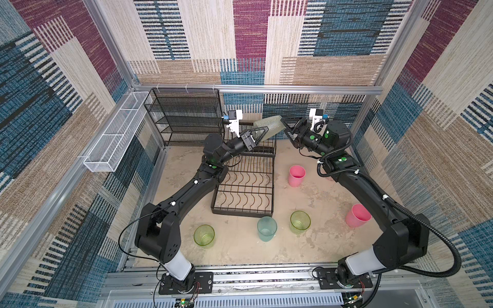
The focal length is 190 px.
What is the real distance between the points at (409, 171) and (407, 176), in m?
0.025
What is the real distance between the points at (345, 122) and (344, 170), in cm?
74.7
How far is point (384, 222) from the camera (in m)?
0.461
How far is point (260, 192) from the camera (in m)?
0.984
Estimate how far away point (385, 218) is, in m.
0.459
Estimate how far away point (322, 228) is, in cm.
88.5
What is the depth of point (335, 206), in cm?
95.6
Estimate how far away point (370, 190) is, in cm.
50.3
